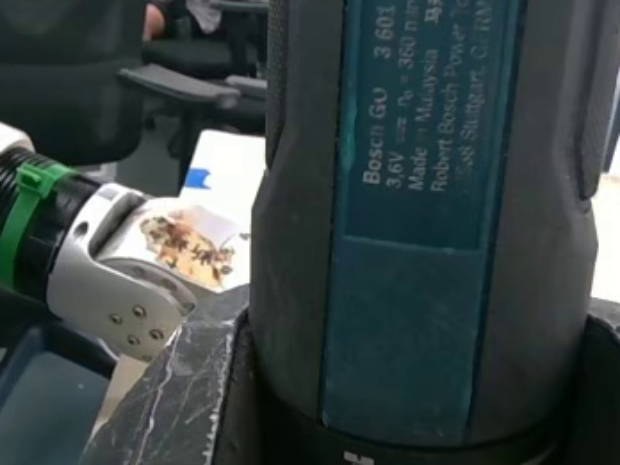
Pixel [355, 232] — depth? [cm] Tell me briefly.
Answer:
The distance between the lens and pixel [355, 232] is 6.6cm.
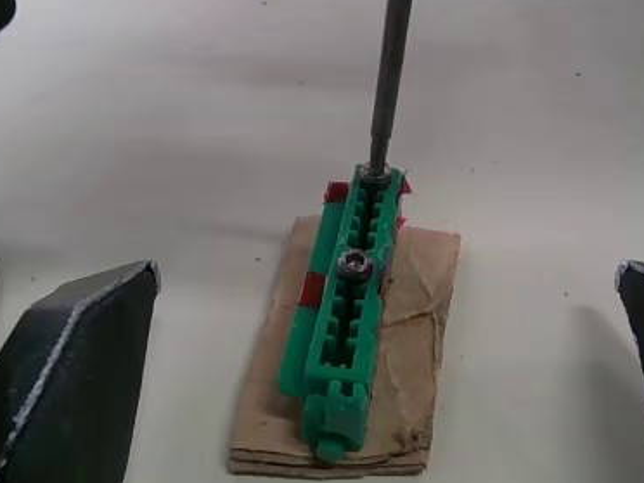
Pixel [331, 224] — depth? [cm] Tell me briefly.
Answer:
The distance between the lens and pixel [331, 224] is 11.3cm.
